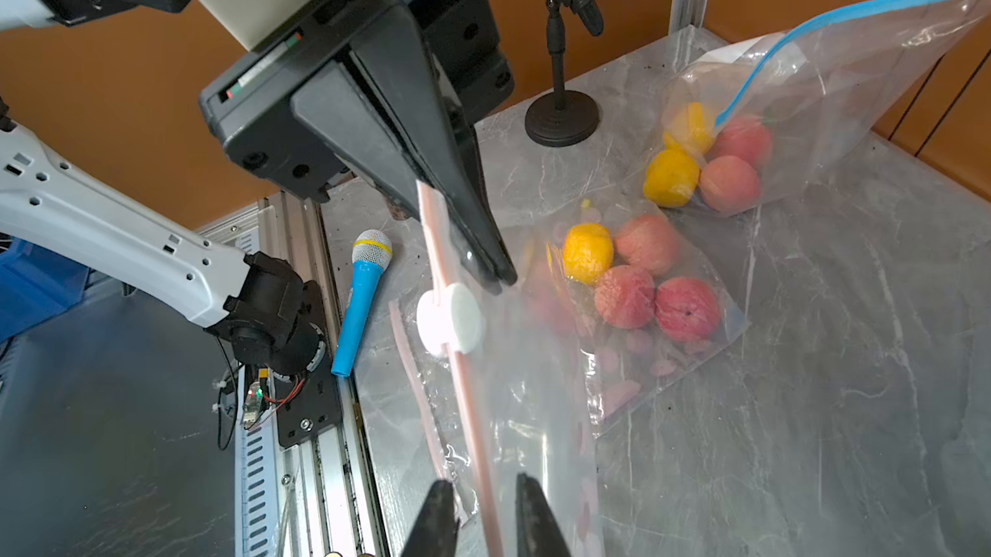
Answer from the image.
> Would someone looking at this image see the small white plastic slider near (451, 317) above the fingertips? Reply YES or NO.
YES
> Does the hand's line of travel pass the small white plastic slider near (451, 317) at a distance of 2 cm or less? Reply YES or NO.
NO
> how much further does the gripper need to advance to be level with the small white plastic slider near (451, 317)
~2.4 cm
